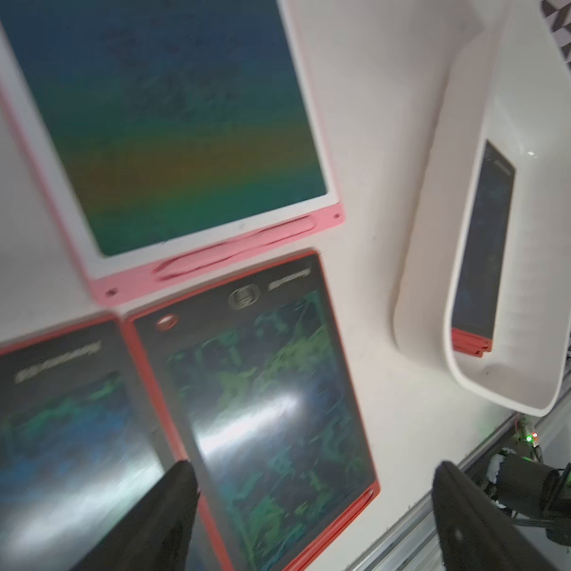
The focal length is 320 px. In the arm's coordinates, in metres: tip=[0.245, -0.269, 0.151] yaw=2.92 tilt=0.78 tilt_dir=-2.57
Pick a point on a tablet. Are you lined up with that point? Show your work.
Tablet: at (156, 100)
Spot straight below the gripper: (177, 398)
Gap right in the image ≈ -0.018 m
Gap up in the image ≈ 0.168 m
Image right, in the arm's axes = (cos(yaw), sin(yaw)) = (cos(2.92), sin(2.92)) = (-0.976, 0.220)
Image up, in the arm's axes = (-sin(yaw), cos(yaw)) = (-0.220, -0.976)
Move = gap right × image right + gap up × image up = -0.018 × (-0.976, 0.220) + 0.168 × (-0.220, -0.976) = (-0.019, -0.168) m
Goal = tip + move = (0.245, -0.269) + (-0.019, -0.168) = (0.226, -0.437) m
Length of the move = √((-0.019)² + (-0.168)²) = 0.169 m
Lined up (within 0.02 m)? 0.169 ≥ 0.02, so no
